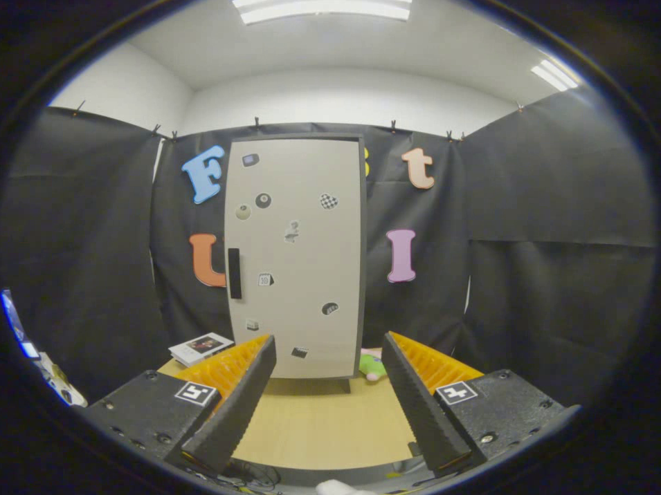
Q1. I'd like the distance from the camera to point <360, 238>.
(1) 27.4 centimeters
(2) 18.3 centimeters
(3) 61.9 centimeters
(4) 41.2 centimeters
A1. (3)

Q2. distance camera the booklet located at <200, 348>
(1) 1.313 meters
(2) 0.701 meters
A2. (2)

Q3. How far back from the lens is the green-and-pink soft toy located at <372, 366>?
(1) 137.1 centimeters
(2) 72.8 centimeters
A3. (2)

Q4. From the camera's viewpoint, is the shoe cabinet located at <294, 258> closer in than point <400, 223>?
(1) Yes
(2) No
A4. (1)

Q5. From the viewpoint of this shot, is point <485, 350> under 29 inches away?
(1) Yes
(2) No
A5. (2)

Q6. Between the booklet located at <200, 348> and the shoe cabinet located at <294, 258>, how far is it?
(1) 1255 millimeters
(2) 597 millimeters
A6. (2)

